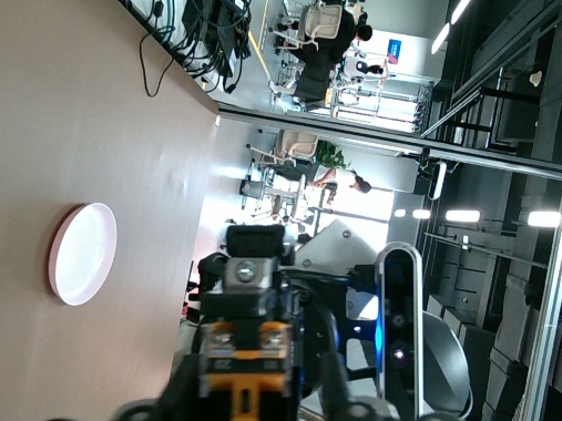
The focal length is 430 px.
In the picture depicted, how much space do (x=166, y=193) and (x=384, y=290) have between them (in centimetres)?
95.9

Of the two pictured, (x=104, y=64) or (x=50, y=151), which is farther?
(x=104, y=64)

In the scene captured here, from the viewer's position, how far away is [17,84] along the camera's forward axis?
0.555m

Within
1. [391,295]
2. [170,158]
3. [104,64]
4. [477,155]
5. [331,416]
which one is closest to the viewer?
[331,416]

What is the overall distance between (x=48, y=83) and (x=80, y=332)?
46.7cm

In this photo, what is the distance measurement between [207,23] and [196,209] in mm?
580

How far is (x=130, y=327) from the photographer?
1.050 metres

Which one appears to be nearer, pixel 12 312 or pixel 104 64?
pixel 12 312

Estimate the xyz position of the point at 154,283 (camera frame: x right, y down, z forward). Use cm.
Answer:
(-34.1, 19.6, 116.4)

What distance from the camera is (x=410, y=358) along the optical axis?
0.230 m

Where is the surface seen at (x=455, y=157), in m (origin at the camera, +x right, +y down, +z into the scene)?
(0.541, -0.164, 1.322)

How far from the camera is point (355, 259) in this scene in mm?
285

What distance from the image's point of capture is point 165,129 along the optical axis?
3.420 feet

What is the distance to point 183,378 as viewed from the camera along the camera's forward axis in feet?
0.459

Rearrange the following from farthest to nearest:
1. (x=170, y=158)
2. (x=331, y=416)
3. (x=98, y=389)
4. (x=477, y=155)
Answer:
(x=477, y=155) → (x=170, y=158) → (x=98, y=389) → (x=331, y=416)

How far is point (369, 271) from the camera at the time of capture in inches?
10.00

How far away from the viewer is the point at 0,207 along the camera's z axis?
1.854 ft

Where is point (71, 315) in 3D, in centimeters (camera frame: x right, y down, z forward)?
(-37.9, 19.0, 78.1)

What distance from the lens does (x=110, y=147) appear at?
80.9 centimetres

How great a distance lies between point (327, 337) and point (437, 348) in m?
0.087

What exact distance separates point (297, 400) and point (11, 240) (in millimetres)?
587

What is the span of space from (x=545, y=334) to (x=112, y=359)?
123.9 cm

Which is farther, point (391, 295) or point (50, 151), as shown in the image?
point (50, 151)
